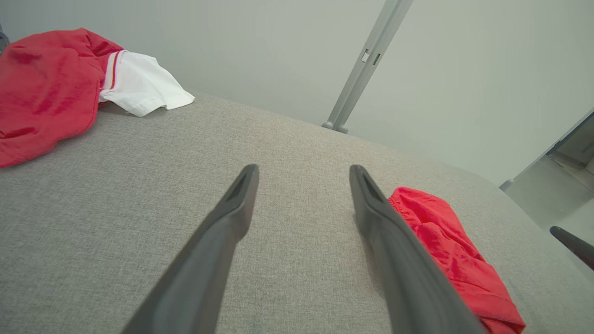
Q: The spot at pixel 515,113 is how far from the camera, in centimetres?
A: About 79 centimetres.
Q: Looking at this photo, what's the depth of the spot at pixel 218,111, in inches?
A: About 14 inches.
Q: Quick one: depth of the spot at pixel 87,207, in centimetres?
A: About 18 centimetres.
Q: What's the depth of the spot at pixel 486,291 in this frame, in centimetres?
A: About 20 centimetres.
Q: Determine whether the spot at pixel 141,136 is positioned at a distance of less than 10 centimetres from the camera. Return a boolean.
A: False
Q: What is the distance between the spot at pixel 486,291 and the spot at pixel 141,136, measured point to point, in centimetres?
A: About 39 centimetres.
